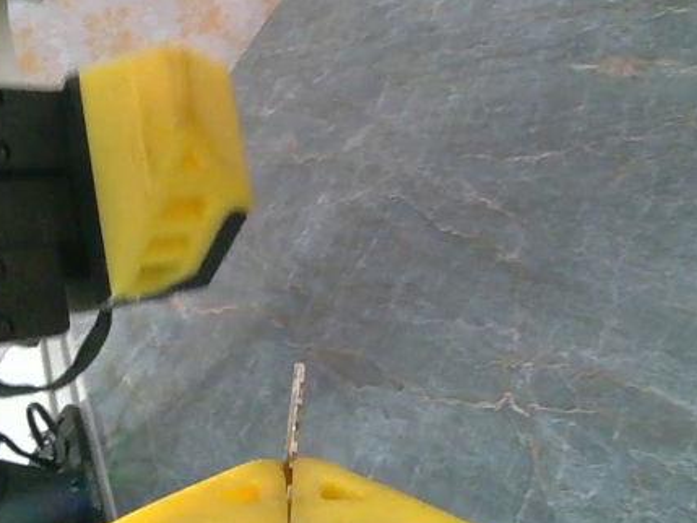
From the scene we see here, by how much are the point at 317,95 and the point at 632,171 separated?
0.848 ft

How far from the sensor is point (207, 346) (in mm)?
432

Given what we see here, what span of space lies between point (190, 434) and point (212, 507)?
0.350 metres

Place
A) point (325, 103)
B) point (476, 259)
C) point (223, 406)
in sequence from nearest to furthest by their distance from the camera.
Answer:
point (476, 259) → point (223, 406) → point (325, 103)

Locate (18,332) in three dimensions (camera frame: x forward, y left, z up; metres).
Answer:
(0.146, 0.079, -0.017)

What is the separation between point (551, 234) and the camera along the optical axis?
0.289 meters

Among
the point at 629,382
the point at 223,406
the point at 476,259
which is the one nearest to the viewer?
the point at 629,382

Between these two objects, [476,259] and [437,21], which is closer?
[476,259]

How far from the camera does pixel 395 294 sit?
13.26 inches

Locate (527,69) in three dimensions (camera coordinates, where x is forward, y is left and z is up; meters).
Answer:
(0.341, -0.094, 0.102)

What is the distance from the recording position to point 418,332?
0.316 meters

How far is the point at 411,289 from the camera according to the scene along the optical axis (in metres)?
0.331

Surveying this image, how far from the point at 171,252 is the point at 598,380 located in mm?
181

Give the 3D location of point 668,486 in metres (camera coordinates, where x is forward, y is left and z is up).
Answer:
(0.219, -0.105, -0.074)

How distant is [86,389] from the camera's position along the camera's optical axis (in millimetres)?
529

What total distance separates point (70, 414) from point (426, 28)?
0.404m

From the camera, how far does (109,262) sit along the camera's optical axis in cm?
14.6

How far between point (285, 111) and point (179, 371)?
215 mm

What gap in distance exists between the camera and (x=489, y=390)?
0.910 ft

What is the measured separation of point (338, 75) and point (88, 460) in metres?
0.343

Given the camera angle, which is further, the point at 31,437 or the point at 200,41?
the point at 200,41

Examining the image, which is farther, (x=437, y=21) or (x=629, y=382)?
(x=437, y=21)

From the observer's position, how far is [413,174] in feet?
1.203
